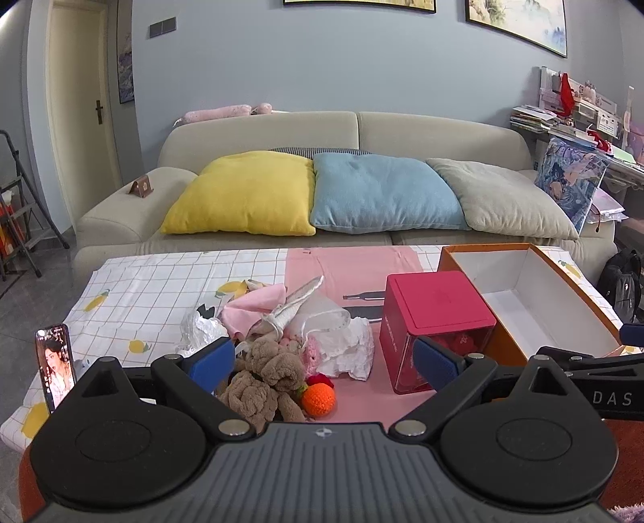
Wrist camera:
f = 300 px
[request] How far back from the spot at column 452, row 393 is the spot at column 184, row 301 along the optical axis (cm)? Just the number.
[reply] 47.3
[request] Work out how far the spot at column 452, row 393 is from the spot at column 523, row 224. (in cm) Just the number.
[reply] 84.4
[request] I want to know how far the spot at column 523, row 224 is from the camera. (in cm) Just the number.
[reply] 71.1
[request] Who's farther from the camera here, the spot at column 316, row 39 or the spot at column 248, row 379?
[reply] spot at column 316, row 39
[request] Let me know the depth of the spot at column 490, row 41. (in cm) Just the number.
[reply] 112.7
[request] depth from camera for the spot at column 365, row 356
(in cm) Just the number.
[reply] 41.9
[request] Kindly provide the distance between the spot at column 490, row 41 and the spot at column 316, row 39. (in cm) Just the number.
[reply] 98.6
